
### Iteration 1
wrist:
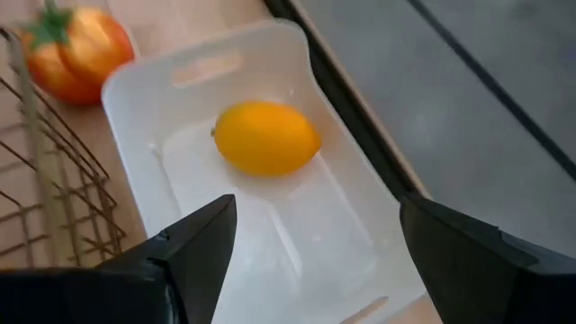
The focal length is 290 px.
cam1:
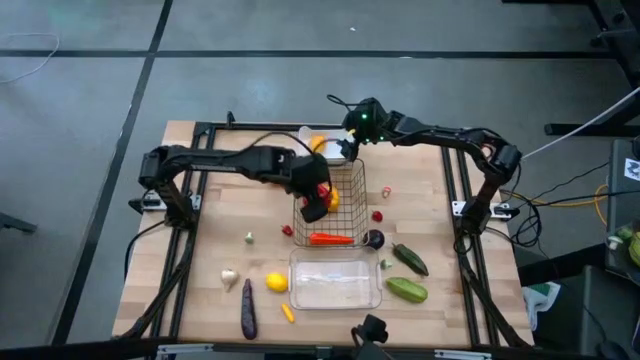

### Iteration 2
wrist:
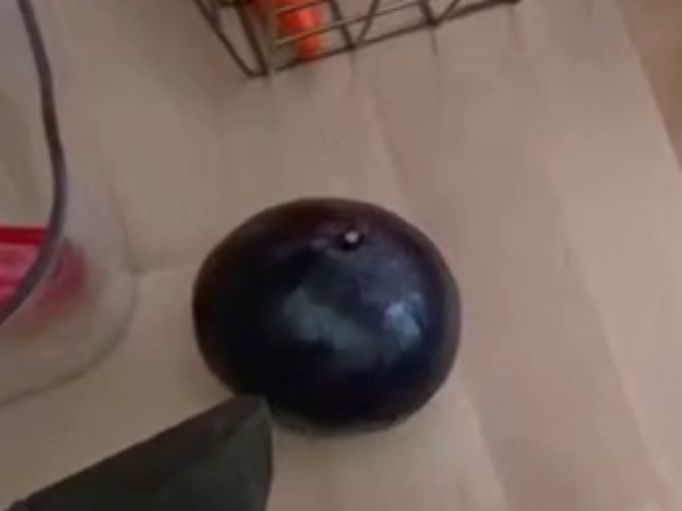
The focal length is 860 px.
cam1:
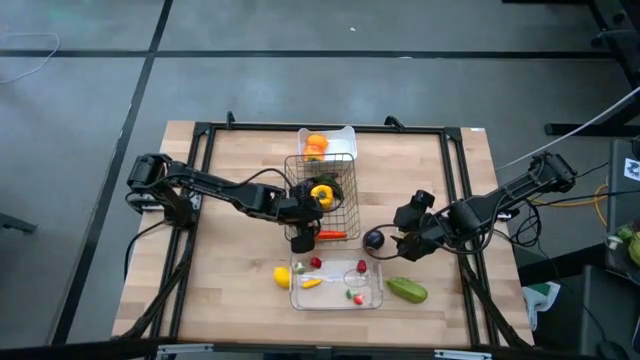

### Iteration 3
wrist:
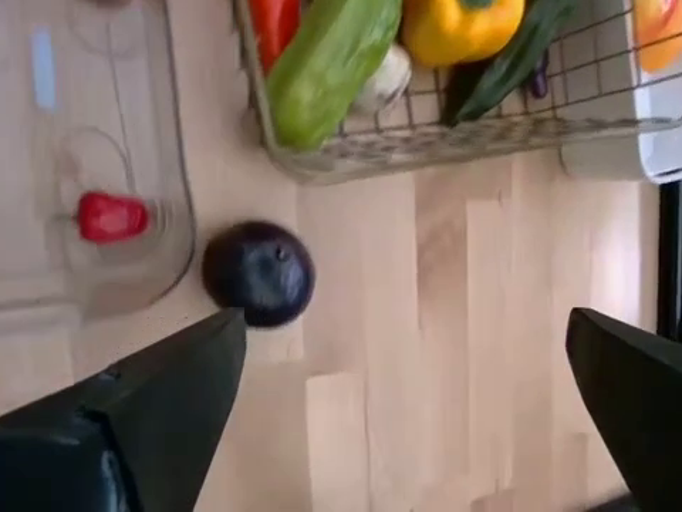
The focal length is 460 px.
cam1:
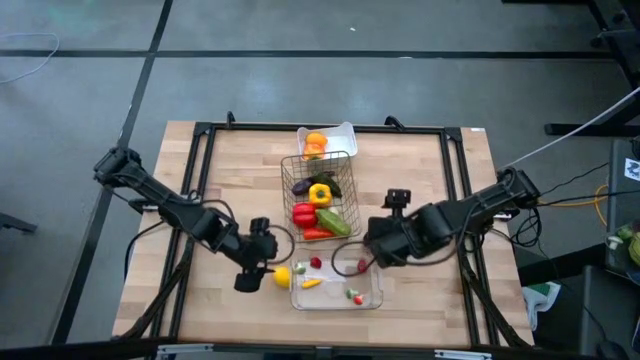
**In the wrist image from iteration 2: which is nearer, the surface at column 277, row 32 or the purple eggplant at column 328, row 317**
purple eggplant at column 328, row 317

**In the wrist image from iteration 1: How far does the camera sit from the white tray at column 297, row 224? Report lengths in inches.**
9.1

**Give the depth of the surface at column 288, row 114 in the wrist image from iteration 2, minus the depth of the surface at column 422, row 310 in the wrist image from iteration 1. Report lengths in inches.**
2.6

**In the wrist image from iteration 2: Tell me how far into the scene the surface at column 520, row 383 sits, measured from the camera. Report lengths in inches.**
10.2

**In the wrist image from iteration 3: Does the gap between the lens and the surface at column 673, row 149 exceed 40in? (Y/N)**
N.

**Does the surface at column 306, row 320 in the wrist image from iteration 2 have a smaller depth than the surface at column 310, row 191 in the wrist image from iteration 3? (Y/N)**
Y.

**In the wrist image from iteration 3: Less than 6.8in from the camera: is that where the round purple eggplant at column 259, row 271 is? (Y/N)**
N.

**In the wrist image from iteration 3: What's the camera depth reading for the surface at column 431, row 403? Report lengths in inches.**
14.5

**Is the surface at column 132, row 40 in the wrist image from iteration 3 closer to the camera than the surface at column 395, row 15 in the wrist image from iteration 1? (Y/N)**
Y.

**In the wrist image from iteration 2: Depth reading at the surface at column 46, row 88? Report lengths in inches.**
11.1

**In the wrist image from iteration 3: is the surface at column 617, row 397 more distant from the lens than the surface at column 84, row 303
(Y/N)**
N.

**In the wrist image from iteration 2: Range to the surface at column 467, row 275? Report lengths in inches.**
10.5

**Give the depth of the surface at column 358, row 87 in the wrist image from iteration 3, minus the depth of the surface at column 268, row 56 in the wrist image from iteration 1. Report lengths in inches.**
1.5

